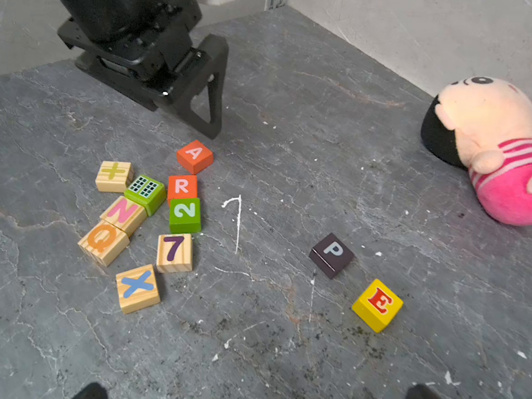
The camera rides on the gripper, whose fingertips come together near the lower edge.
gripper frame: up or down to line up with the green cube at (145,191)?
Down.
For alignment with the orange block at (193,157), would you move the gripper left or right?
Left.
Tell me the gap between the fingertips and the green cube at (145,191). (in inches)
About 9.8 inches.
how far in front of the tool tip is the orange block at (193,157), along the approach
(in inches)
About 10.6 inches.
